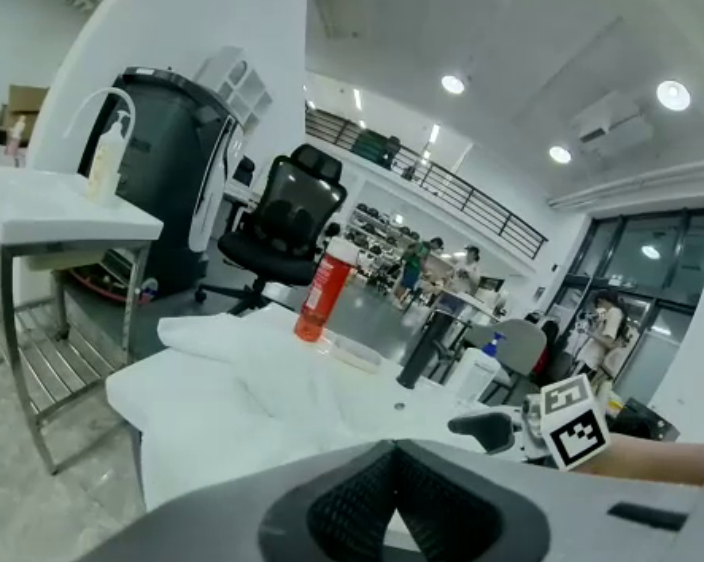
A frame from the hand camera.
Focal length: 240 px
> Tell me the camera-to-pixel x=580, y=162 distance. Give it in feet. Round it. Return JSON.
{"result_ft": 13}
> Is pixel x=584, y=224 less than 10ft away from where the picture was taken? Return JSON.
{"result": false}
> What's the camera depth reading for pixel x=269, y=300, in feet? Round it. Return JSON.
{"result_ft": 5}
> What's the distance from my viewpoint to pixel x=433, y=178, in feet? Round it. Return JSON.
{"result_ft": 20}
